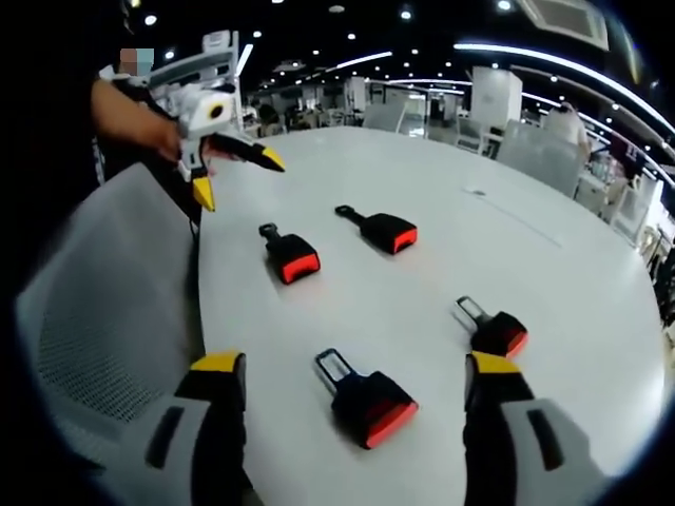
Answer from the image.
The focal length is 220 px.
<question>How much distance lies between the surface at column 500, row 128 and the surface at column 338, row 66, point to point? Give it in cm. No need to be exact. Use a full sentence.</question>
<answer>A string stretched from the surface at column 500, row 128 to the surface at column 338, row 66 would measure 462 centimetres.</answer>
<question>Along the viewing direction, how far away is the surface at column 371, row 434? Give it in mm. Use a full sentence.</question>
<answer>Along the camera's viewing axis, the surface at column 371, row 434 is 105 millimetres out.</answer>
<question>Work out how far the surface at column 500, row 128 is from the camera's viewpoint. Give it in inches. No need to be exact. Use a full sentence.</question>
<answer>The range from the camera to the surface at column 500, row 128 is 121 inches.</answer>
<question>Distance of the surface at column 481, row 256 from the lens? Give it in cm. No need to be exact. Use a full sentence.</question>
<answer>The distance between the lens and the surface at column 481, row 256 is 28 centimetres.</answer>
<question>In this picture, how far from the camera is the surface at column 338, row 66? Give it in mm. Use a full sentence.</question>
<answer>Looking through the camera, the surface at column 338, row 66 is about 4592 millimetres away.</answer>
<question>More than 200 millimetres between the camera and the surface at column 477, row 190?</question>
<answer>yes</answer>
